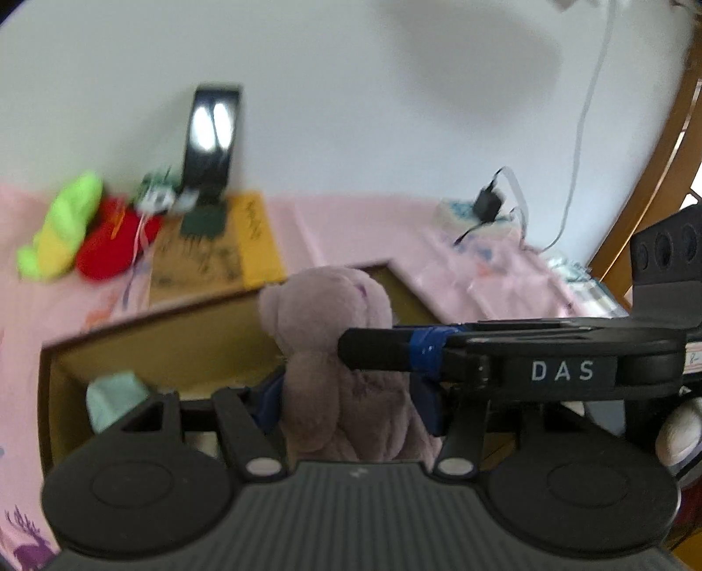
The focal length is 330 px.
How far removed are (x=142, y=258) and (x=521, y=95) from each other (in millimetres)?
804

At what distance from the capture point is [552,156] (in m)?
0.752

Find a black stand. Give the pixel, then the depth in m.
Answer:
(213, 132), 0.395 m

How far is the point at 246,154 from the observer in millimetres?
488

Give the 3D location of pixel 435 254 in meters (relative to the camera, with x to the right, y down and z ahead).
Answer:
(0.126, -0.066, 0.554)

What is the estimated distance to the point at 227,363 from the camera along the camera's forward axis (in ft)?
0.909

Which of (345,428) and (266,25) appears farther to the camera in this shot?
(266,25)

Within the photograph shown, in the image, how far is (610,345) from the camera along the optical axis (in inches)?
2.47

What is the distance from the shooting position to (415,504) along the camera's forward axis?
0.049m

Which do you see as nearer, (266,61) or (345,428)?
(345,428)

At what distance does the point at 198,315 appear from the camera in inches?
8.83

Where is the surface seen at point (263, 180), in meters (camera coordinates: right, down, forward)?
(-0.175, -0.197, 0.534)

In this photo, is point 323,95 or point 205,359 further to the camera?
point 323,95

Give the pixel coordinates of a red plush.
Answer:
(114, 242)

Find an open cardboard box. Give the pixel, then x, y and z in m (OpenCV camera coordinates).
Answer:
(176,347), at (-0.150, 0.044, 0.230)

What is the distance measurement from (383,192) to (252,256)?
0.336m

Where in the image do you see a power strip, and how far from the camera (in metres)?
(478, 211), 0.620 metres

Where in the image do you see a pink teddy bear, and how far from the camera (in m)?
[325, 316], 0.140 m

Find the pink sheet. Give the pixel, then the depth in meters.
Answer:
(360, 224), 0.561 meters

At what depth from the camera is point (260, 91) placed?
0.420m

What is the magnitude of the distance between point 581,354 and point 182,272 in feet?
1.364

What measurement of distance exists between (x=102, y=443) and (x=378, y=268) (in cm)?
27.6

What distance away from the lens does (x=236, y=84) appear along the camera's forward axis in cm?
39.4
